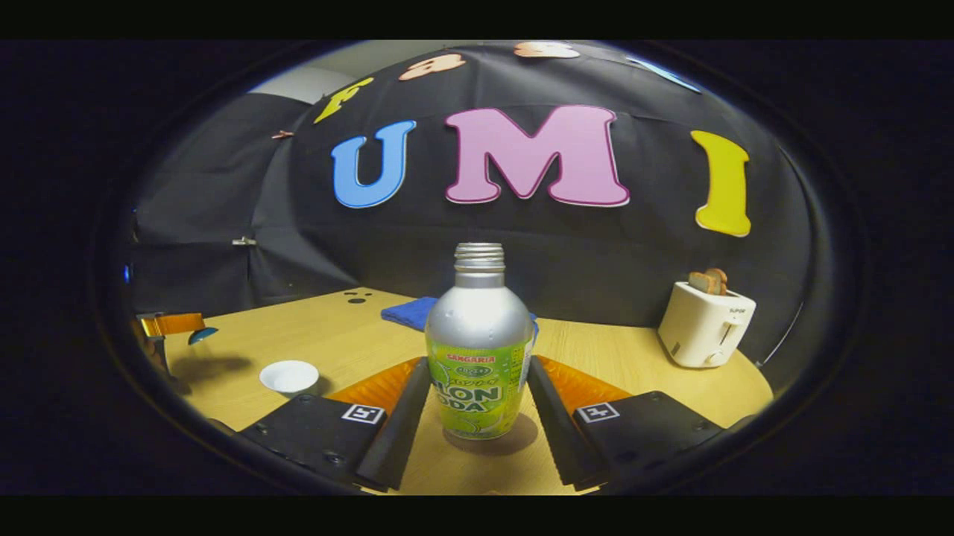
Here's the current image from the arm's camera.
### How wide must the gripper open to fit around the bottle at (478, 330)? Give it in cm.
~5.6 cm

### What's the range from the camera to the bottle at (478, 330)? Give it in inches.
~4.4 in

